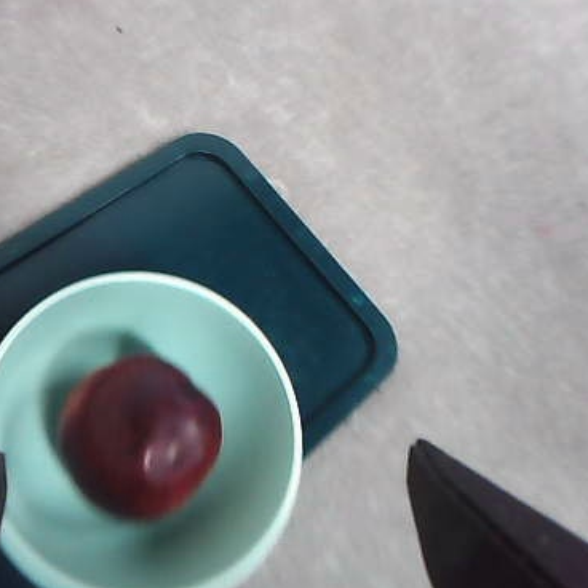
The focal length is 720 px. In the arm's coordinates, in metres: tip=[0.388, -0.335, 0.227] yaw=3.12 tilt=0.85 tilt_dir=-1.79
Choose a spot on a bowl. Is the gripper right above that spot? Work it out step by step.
Bowl: pixel (250, 369)
Where the gripper would land: (105, 580)
Error right in the image ≈ 0.050 m
Error up in the image ≈ 0.078 m
Image right, in the arm's axes = (cos(yaw), sin(yaw)) = (cos(3.12), sin(3.12)) = (-1.000, 0.022)
Image up, in the arm's axes = (-sin(yaw), cos(yaw)) = (-0.022, -1.000)
Move = error right × image right + error up × image up = 0.050 × (-1.000, 0.022) + 0.078 × (-0.022, -1.000) = (-0.052, -0.077) m
Goal = tip + move = (0.388, -0.335) + (-0.052, -0.077) = (0.336, -0.412) m
Distance to move = √((-0.052)² + (-0.077)²) = 0.093 m
Lined up (within 0.02 m)? 0.093 ≥ 0.02, so no
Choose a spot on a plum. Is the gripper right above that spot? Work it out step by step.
Plum: pixel (143, 438)
Where the gripper would land: (105, 580)
Error right in the image ≈ 0.005 m
Error up in the image ≈ 0.042 m
Image right, in the arm's axes = (cos(yaw), sin(yaw)) = (cos(3.12), sin(3.12)) = (-1.000, 0.022)
Image up, in the arm's axes = (-sin(yaw), cos(yaw)) = (-0.022, -1.000)
Move = error right × image right + error up × image up = 0.005 × (-1.000, 0.022) + 0.042 × (-0.022, -1.000) = (-0.006, -0.042) m
Goal = tip + move = (0.388, -0.335) + (-0.006, -0.042) = (0.382, -0.377) m
Distance to move = √((-0.006)² + (-0.042)²) = 0.042 m
Lined up (within 0.02 m)? 0.042 ≥ 0.02, so no
